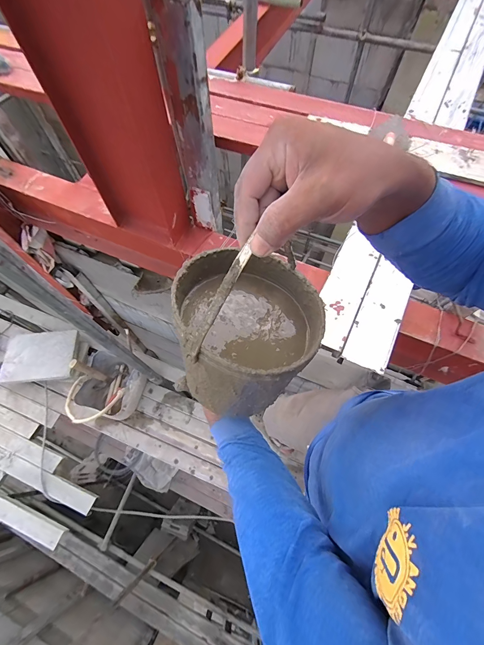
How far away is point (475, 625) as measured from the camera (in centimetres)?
15.4

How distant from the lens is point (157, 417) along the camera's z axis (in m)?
1.526

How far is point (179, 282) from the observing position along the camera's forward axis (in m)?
0.337

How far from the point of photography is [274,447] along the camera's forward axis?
4.506 ft

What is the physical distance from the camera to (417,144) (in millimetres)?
899

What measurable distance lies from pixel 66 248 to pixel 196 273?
125.5cm

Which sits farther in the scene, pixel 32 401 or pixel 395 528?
pixel 32 401

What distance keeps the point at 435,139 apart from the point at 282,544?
1152 mm

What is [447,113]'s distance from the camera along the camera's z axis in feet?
3.561

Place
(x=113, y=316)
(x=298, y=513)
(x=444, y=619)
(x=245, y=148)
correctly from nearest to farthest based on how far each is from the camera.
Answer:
(x=444, y=619), (x=298, y=513), (x=245, y=148), (x=113, y=316)

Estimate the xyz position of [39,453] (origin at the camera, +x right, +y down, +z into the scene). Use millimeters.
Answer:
(-1013, 654, 1453)

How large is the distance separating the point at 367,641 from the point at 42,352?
1.829m

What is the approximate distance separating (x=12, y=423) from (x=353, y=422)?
1783 mm

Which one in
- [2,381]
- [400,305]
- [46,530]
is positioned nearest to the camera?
[400,305]

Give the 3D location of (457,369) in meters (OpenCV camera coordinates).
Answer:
(0.660, 0.145, 0.889)

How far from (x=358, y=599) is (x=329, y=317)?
0.524 metres

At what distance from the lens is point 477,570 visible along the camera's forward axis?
16.5 cm

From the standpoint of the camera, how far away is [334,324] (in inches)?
27.58

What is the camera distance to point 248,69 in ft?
3.664

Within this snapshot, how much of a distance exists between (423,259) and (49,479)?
176.4 cm

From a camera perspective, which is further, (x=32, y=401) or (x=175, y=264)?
(x=32, y=401)

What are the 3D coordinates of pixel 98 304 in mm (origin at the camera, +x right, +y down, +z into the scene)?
(-862, -109, 1747)

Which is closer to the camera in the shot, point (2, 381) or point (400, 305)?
point (400, 305)
